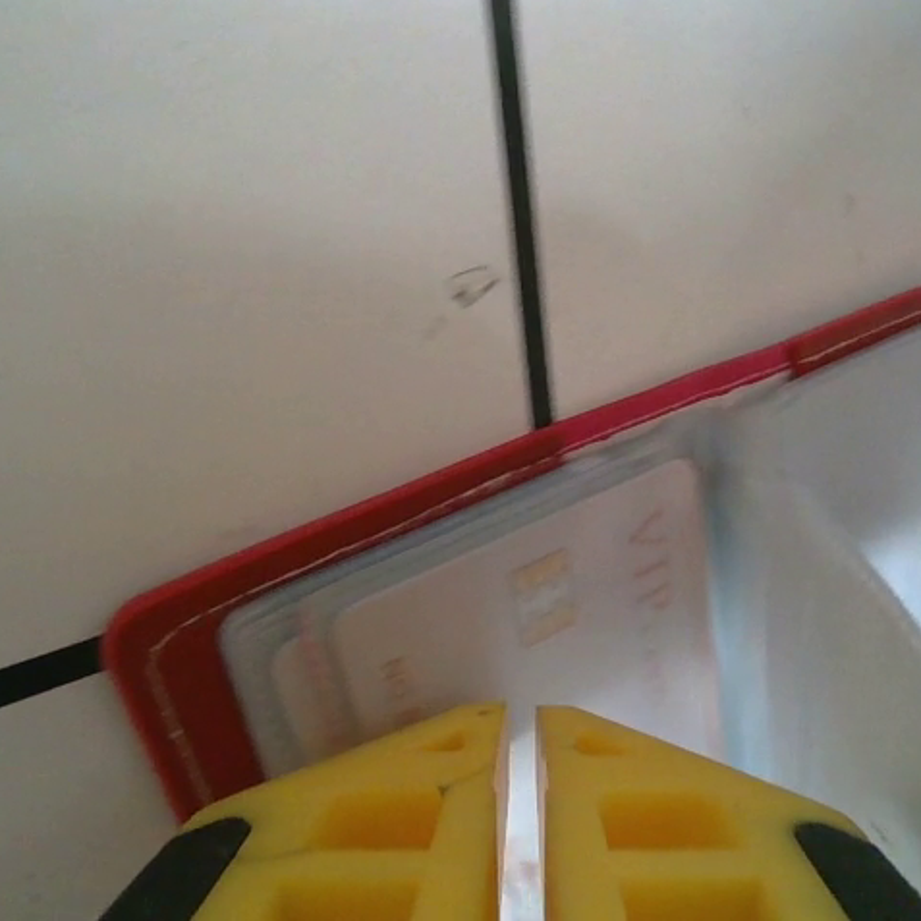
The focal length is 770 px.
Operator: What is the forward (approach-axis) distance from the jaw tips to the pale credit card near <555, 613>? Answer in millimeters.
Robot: The pale credit card near <555, 613>: 15 millimeters.
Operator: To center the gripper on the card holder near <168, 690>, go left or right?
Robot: Left, I think.
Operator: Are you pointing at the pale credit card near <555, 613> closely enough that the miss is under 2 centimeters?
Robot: Yes
